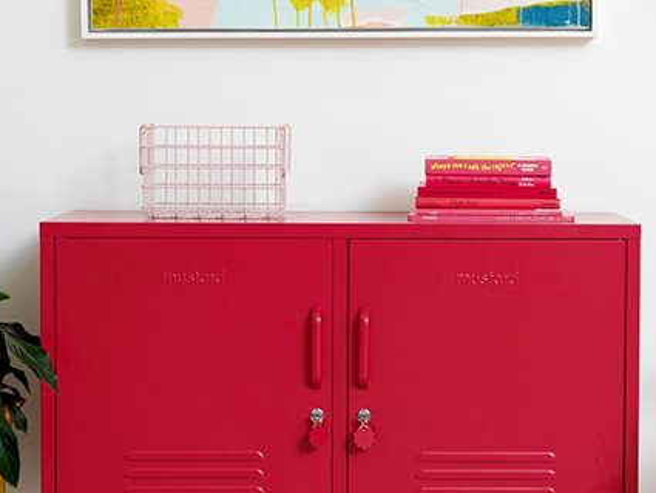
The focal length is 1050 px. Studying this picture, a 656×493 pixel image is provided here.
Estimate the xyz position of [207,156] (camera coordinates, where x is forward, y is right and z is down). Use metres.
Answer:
(2.34, -0.27, -0.20)

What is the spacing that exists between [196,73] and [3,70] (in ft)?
1.42

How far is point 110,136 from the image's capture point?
237 centimetres

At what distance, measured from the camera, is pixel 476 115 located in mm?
2356

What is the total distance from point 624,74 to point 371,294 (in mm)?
817

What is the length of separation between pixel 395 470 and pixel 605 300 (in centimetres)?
52

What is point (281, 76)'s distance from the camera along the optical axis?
92.9 inches

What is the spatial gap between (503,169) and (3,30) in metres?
1.15

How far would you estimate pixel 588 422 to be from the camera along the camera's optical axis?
6.58 ft

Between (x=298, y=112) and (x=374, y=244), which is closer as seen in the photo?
(x=374, y=244)

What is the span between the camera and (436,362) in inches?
79.1

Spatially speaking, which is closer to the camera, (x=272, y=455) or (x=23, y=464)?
(x=272, y=455)

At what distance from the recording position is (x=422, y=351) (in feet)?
6.59

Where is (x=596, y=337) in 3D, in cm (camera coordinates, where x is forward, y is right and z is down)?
(200, 51, 17)

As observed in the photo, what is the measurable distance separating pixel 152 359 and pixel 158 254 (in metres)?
0.20

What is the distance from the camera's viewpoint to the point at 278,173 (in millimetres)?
2328

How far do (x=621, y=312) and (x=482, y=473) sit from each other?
407mm

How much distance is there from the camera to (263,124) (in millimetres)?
2362

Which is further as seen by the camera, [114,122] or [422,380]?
[114,122]

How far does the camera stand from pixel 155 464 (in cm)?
203

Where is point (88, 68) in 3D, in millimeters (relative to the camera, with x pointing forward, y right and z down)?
(2366, -535, -396)
